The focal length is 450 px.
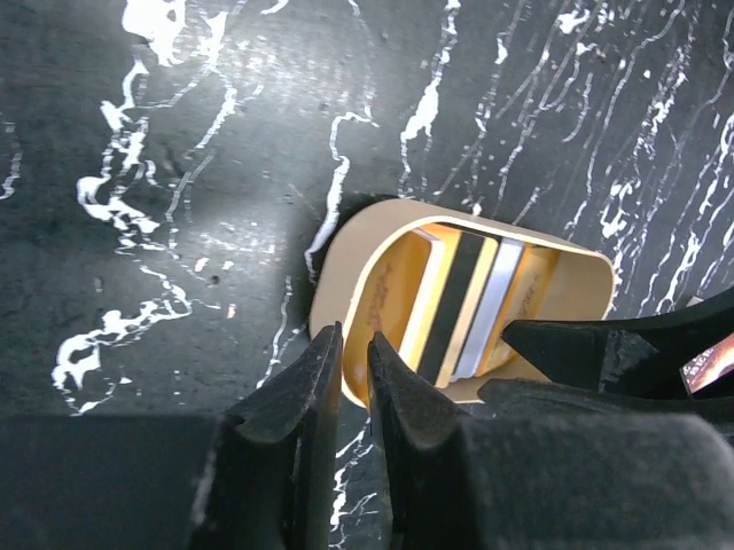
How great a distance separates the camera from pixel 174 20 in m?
0.160

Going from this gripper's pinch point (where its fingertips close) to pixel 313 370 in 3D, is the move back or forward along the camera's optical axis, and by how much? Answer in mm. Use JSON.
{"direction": "back", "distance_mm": 47}

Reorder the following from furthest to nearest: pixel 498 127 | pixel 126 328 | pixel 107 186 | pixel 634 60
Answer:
pixel 634 60, pixel 498 127, pixel 126 328, pixel 107 186

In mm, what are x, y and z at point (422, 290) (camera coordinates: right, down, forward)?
(28, 5, 197)

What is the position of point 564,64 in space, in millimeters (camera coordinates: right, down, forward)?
(115, -119, 248)

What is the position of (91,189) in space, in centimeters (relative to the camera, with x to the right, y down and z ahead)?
(-10.1, -3.4, 16.9)

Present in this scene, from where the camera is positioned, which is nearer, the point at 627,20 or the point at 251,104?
the point at 251,104

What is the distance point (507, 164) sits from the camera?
25.7 cm

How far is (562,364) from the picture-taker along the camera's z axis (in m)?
0.259

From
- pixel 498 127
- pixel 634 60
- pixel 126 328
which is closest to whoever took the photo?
pixel 126 328

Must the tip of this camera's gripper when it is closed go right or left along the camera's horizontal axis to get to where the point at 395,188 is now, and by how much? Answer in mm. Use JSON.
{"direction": "right", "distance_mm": 20}

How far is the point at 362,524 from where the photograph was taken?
1.087 ft

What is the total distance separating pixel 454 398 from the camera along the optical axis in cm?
25.0

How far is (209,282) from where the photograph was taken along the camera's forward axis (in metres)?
0.204

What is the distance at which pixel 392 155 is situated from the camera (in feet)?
0.727

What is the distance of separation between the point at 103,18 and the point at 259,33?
5.4cm

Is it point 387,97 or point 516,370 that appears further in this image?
point 516,370

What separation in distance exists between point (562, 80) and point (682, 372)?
0.569 feet

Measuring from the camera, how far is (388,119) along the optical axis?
213mm

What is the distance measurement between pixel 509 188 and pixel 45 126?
0.746 feet

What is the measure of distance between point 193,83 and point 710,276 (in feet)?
1.597

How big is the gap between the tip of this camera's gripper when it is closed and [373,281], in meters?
0.067

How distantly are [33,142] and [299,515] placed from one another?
0.161 m

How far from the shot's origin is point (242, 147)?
0.188m

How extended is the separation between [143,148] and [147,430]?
165 mm

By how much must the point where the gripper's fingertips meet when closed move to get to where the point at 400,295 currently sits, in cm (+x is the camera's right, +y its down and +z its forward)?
(2.1, -1.1, 5.4)

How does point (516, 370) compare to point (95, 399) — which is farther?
point (516, 370)
